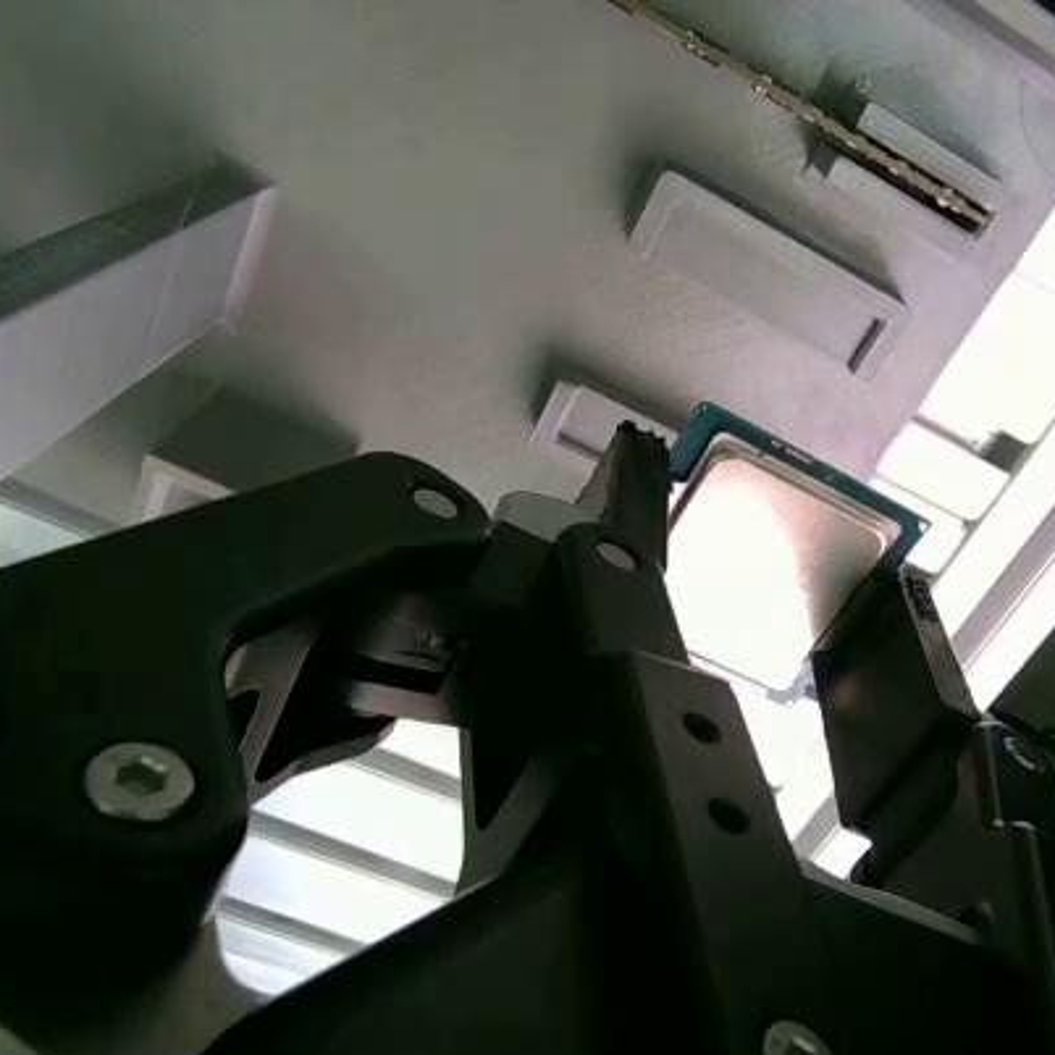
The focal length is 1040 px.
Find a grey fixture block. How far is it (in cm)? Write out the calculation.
Position in the image: (691, 229)
Edges: (646, 205), (893, 345)
Apparent size = sqrt((893 - 646)^2 + (345 - 205)^2) = 284 px
True size: about 5.8 cm
Depth = focal length * true size / apparent size = 1040 * 5.8 / 284 = 21.2 cm
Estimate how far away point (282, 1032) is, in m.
0.060
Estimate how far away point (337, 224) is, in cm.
21.5
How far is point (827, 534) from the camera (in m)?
0.152
